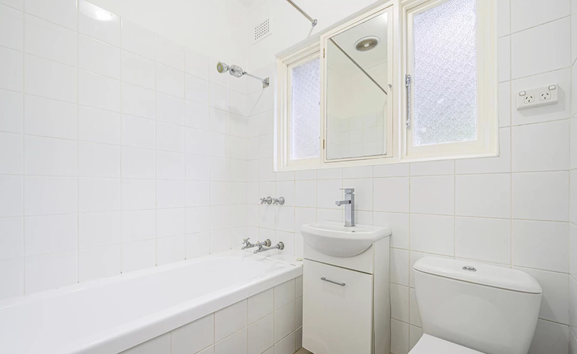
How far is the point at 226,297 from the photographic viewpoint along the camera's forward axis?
1159mm

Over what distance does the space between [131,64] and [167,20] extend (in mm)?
472

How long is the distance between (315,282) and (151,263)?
1.12m

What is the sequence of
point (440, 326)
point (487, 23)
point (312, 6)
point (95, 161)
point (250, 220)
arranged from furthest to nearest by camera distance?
point (250, 220), point (312, 6), point (95, 161), point (487, 23), point (440, 326)

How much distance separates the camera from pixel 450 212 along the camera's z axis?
119 centimetres

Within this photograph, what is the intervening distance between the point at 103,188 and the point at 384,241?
5.47 feet

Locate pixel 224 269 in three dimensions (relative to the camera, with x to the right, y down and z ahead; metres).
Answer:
(-0.50, 0.72, 1.85)

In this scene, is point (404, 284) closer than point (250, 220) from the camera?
Yes

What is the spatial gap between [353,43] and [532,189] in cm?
131

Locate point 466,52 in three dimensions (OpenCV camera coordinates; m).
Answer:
(0.94, -0.66, 1.26)

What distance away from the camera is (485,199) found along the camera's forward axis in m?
1.10

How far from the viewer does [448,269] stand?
3.31ft

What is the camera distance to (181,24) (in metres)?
1.83

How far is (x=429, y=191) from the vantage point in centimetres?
125

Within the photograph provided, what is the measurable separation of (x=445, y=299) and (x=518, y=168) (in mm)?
646

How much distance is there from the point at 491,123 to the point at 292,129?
53.4 inches

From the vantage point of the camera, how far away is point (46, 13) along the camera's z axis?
1.27 m

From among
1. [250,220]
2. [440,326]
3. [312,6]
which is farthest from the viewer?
[250,220]

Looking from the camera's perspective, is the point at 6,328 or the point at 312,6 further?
the point at 312,6

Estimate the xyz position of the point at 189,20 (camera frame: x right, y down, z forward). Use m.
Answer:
(-0.78, -1.24, 1.88)

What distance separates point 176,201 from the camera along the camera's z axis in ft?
5.80

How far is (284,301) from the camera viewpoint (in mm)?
1479

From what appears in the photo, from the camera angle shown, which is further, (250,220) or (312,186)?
(250,220)
